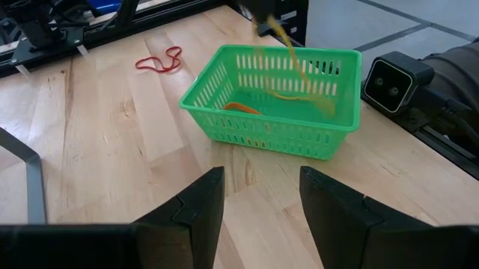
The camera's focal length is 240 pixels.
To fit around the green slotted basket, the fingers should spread 0.15 m.
